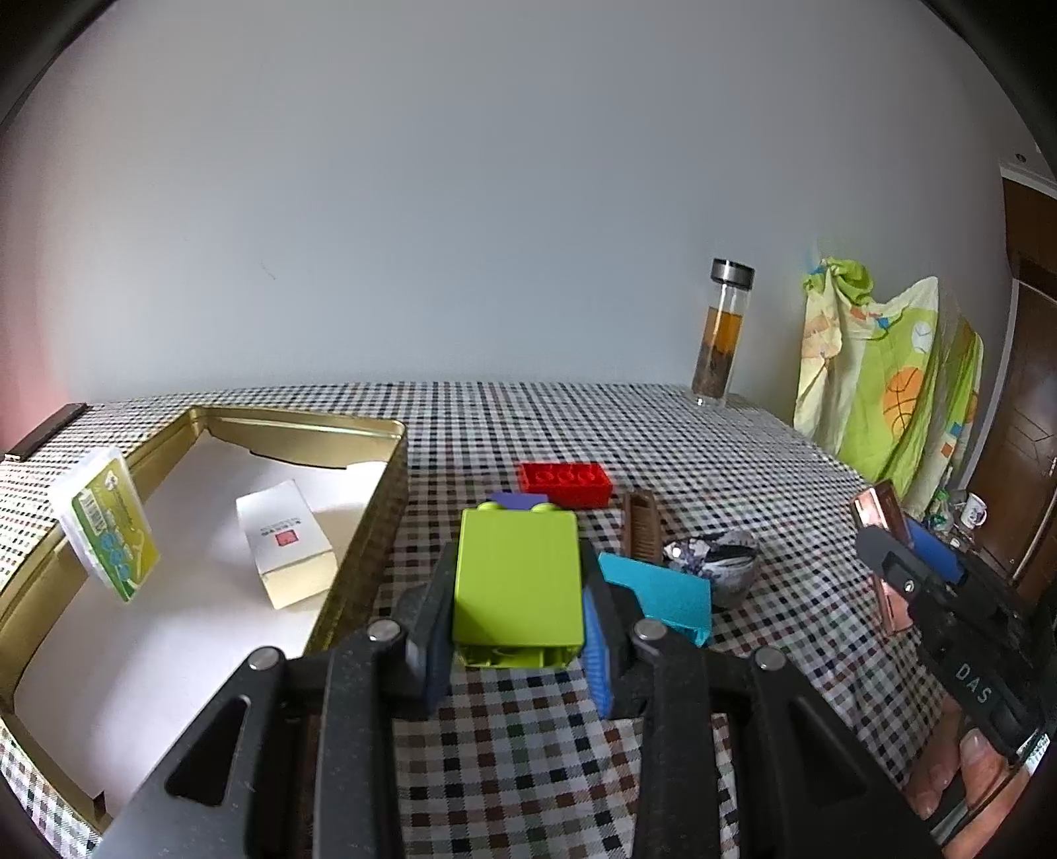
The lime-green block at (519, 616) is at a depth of 9.0 centimeters.
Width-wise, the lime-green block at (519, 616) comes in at 3.1 centimeters.
